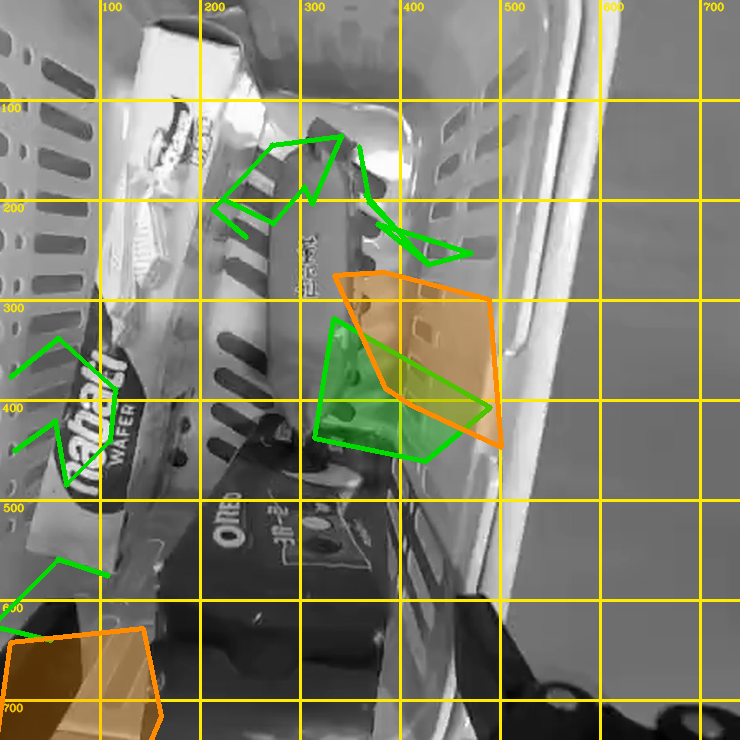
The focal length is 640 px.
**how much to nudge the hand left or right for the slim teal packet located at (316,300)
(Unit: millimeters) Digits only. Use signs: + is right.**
+12

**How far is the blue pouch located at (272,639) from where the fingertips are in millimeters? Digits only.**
10

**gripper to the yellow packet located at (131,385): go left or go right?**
left

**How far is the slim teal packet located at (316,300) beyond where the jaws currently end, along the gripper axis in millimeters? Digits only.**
121

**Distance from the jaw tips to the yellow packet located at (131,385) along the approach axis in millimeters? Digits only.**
76

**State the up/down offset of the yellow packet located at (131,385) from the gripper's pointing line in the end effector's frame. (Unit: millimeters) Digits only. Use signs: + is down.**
-43

